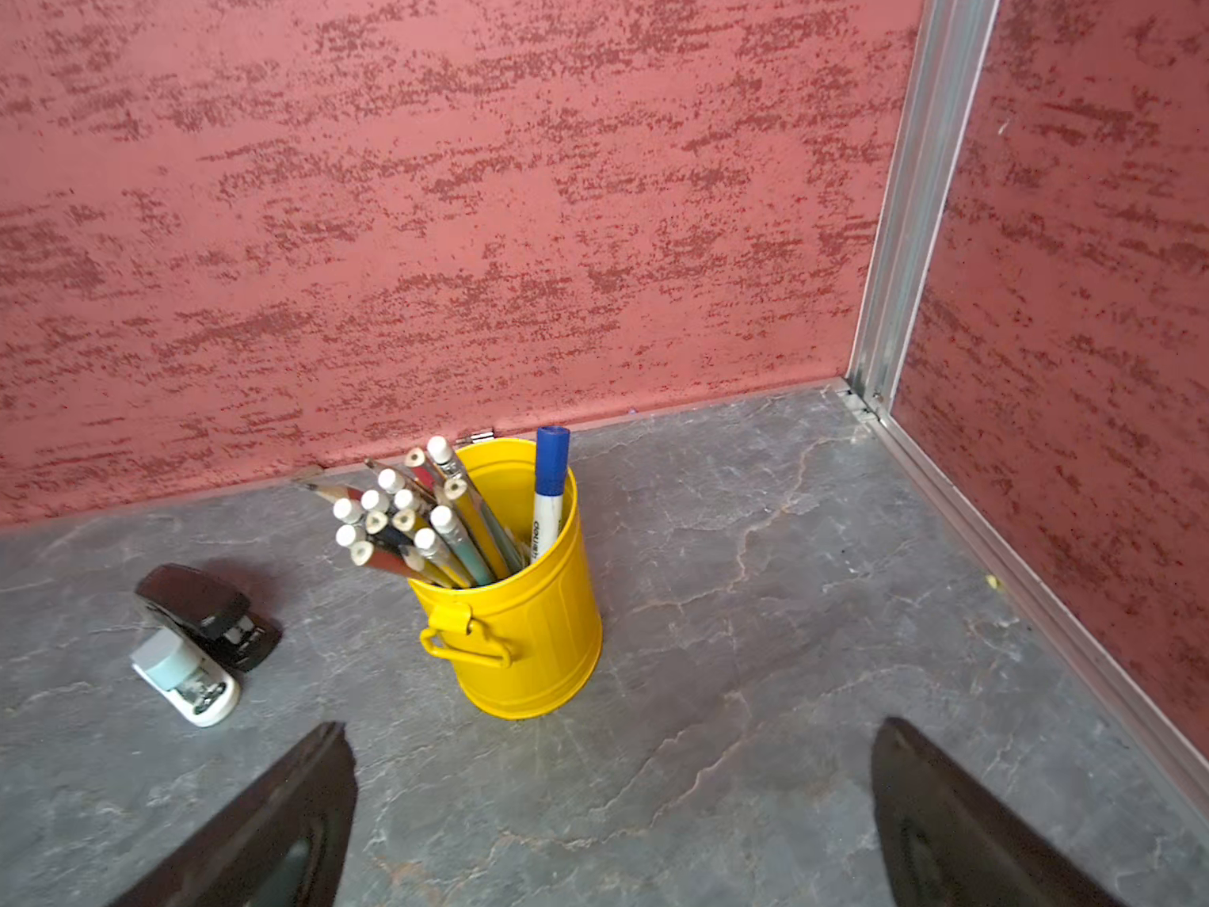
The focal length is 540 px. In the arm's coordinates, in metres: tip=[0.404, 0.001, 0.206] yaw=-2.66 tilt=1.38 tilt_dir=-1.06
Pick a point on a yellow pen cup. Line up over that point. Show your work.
Yellow pen cup: at (512, 626)
Spot straight below the gripper: below the image
Error right in the image ≈ -0.057 m
Error up in the image ≈ 0.103 m
Image right, in the arm's axes = (cos(yaw), sin(yaw)) = (cos(-2.66), sin(-2.66)) = (-0.886, -0.463)
Image up, in the arm's axes = (-sin(yaw), cos(yaw)) = (0.463, -0.886)
Move = error right * image right + error up * image up = -0.057 * (-0.886, -0.463) + 0.103 * (0.463, -0.886) = (0.098, -0.065) m
New position = tip + move = (0.404, 0.001) + (0.098, -0.065) = (0.502, -0.064) m
Length of the move = sqrt(0.098^2 + (-0.065)^2) = 0.118 m
Lined up to begin with (within 0.02 m)? 0.118 >= 0.02, so no
